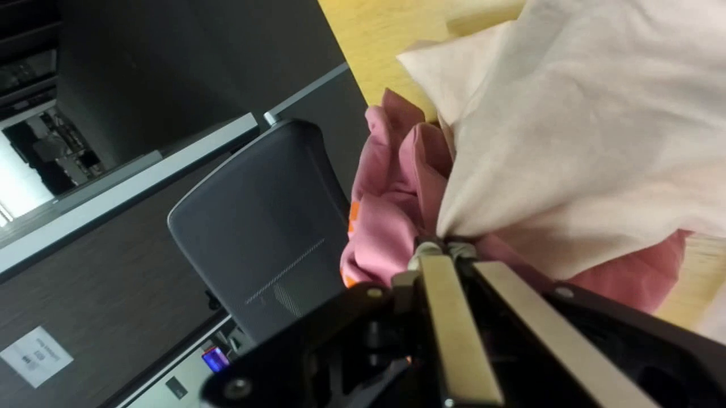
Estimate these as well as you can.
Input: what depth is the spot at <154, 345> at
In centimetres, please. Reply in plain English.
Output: Along the camera's viewing axis, the spot at <154, 345> is 280 centimetres out.
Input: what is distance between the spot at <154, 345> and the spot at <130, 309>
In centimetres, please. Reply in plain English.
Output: The segment joining the spot at <154, 345> and the spot at <130, 309> has a length of 30 centimetres.
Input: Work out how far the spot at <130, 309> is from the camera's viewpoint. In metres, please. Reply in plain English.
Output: Seen from the camera, the spot at <130, 309> lies at a depth of 2.77 metres.
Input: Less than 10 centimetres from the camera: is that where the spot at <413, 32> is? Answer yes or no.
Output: No.
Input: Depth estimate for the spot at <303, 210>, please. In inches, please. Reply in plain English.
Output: The range from the camera to the spot at <303, 210> is 30 inches.
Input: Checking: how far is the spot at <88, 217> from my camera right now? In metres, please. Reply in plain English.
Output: Looking through the camera, the spot at <88, 217> is about 2.77 metres away.
